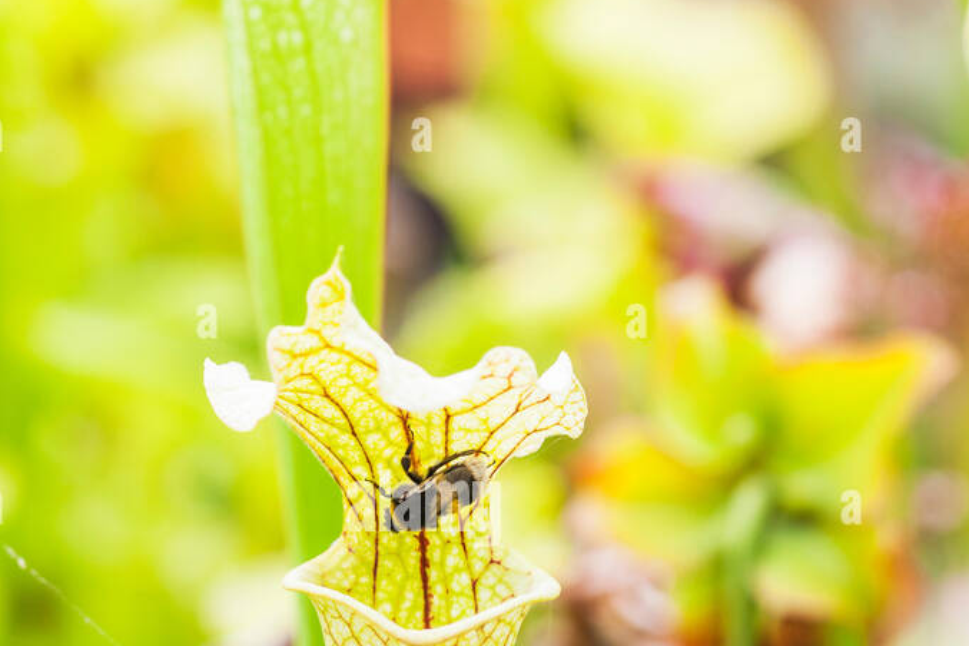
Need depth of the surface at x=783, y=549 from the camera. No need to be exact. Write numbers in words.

thirty-two centimetres

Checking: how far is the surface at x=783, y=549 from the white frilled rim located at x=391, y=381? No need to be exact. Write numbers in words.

twelve centimetres

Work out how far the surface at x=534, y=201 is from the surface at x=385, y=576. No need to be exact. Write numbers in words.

sixteen centimetres

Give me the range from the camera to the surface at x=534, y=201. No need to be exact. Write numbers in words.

thirty-eight centimetres

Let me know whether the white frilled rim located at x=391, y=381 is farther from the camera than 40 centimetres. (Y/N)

N

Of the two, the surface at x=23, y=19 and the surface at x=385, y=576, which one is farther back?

the surface at x=23, y=19

